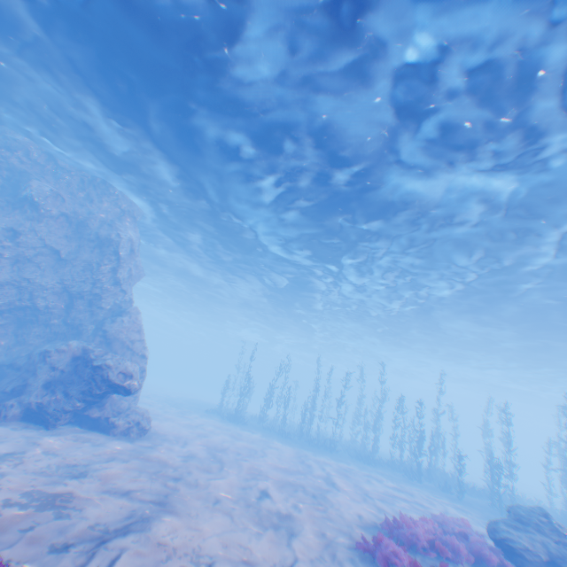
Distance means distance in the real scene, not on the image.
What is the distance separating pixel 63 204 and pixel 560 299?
29.8m

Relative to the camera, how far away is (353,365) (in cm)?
5966

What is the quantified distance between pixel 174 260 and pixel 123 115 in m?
16.5

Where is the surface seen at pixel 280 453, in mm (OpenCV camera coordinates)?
(-190, 10417, 17406)

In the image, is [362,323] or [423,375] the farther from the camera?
[423,375]

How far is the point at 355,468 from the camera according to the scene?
1908 cm

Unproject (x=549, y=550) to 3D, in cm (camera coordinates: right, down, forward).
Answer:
(811, 814, 864)

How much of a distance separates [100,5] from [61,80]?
14.8 ft

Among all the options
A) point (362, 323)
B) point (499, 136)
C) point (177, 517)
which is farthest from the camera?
point (362, 323)

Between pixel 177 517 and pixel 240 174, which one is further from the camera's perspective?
pixel 240 174

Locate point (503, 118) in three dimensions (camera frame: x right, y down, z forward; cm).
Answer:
(693, -520, 892)

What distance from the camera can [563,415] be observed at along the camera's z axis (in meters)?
19.2

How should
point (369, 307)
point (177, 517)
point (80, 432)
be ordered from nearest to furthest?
point (177, 517)
point (80, 432)
point (369, 307)

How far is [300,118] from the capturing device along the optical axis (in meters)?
10.6

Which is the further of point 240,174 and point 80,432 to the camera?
point 240,174

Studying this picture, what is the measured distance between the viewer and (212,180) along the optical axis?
15211 mm

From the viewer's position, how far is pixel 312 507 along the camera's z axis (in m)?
9.66

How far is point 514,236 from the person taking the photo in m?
13.6

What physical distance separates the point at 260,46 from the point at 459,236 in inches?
484

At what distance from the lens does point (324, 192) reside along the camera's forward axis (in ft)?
45.8

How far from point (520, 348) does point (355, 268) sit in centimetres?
1993

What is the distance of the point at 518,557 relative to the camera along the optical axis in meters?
8.59

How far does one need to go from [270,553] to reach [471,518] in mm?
13373
